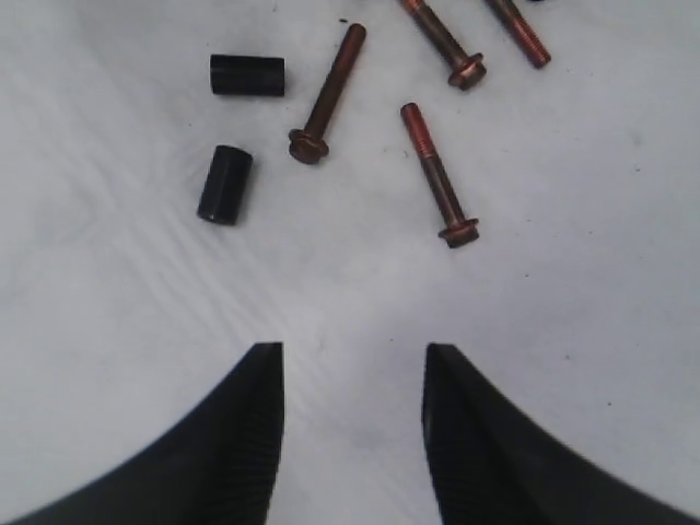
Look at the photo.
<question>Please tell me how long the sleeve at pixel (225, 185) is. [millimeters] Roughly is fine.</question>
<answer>About 35 millimetres.</answer>
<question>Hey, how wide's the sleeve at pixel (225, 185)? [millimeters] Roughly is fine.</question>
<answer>About 18 millimetres.</answer>
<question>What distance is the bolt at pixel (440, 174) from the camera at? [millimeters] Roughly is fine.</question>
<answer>About 261 millimetres.</answer>
